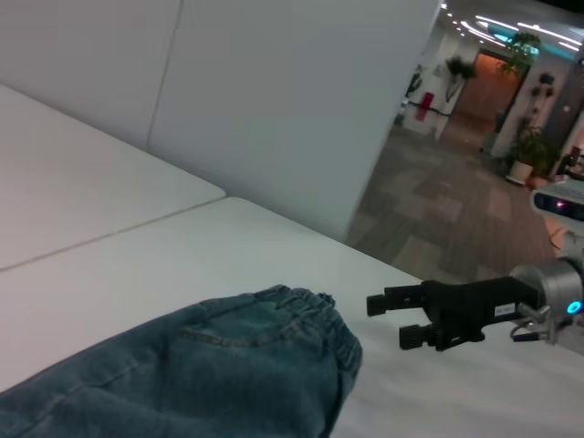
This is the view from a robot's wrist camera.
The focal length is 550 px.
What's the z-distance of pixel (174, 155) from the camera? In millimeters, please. 976mm.
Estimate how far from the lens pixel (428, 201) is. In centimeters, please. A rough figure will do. 399cm.
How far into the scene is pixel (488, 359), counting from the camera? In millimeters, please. 651mm.
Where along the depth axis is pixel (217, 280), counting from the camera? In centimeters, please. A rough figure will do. 62cm.
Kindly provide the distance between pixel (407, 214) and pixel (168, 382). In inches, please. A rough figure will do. 127in.
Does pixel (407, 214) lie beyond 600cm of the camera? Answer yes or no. No.
